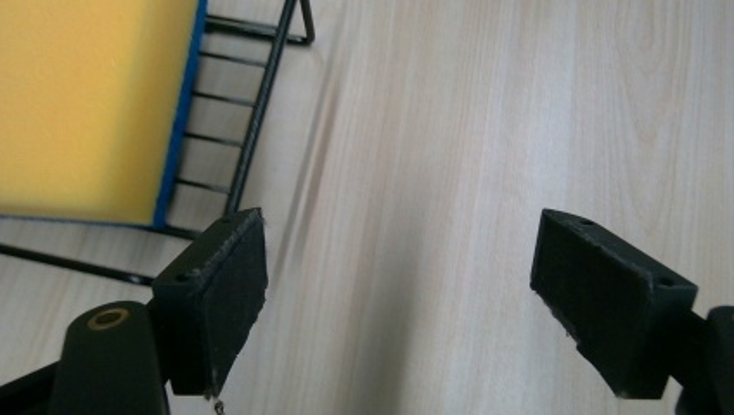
Is point 549,85 less than 10 cm out from the lens? (yes/no) No.
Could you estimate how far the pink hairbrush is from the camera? No pink hairbrush in view.
Need depth of point 527,383 from the camera. About 15.6 cm.
Find the sponge and give the pixel. 85,104
